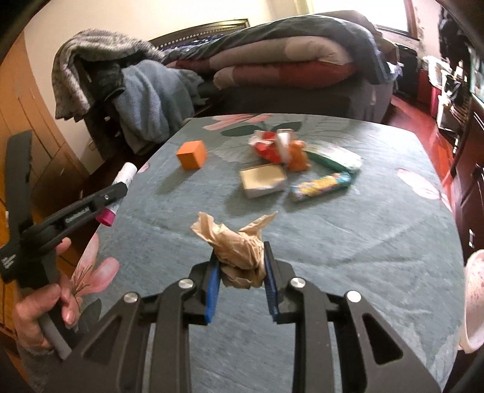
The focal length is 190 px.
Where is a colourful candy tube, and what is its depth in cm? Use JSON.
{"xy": [321, 184], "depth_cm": 21.0}
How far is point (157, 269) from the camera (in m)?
0.195
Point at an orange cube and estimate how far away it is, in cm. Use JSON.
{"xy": [192, 155], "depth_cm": 28.5}
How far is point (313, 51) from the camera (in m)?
0.346
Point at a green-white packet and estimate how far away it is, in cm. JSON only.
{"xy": [336, 157], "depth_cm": 23.1}
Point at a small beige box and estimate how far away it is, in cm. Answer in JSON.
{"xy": [263, 181], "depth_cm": 22.5}
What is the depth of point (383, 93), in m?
0.683
